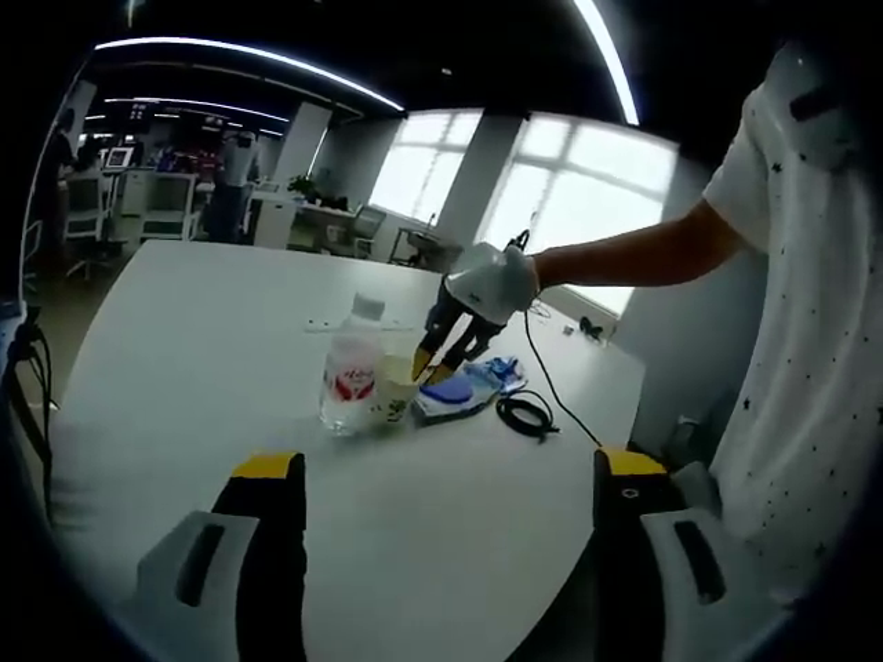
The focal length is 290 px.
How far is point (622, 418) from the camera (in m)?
0.685
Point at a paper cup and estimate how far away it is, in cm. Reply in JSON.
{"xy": [396, 389], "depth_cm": 34.3}
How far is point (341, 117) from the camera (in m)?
4.940
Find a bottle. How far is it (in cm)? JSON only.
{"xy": [356, 350], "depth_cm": 28.4}
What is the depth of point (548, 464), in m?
0.413
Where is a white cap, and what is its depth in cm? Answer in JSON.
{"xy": [366, 306], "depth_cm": 27.6}
